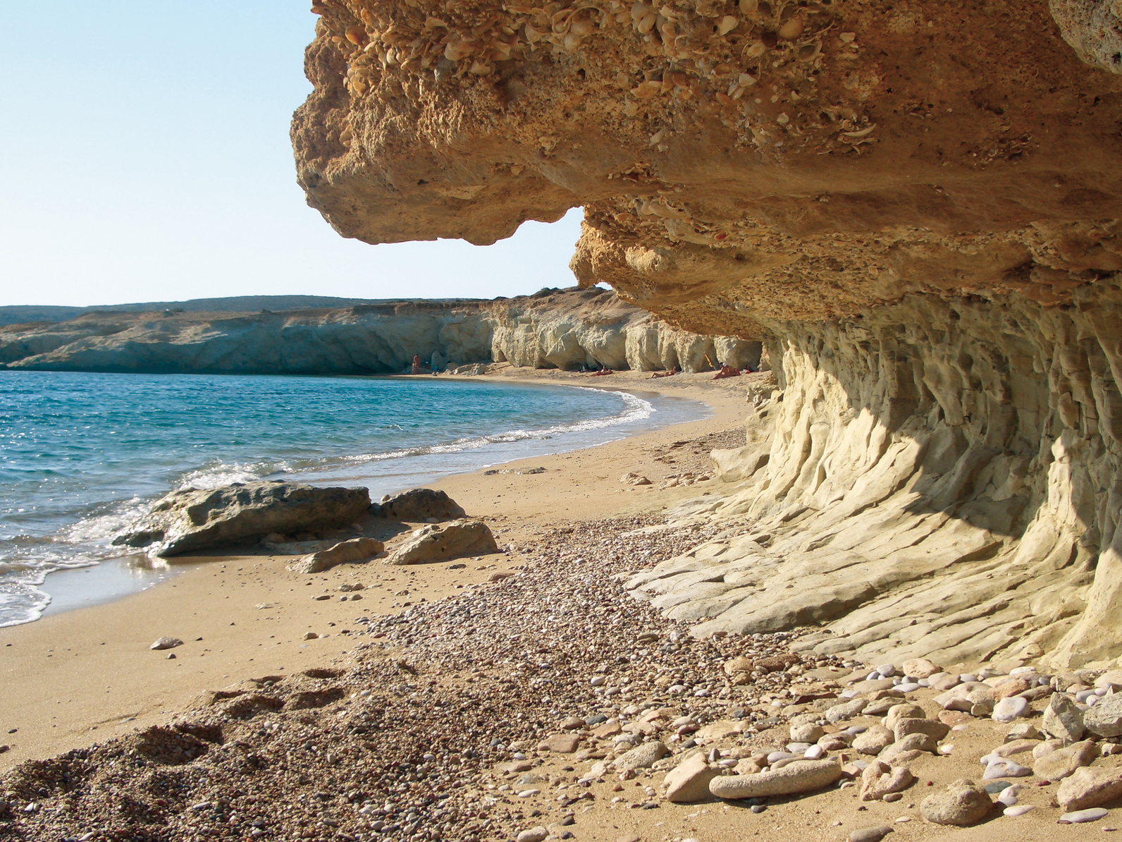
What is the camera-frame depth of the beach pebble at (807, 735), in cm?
334.0
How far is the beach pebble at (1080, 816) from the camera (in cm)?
234.4
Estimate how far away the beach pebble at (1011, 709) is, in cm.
321.9
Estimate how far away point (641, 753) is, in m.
3.40
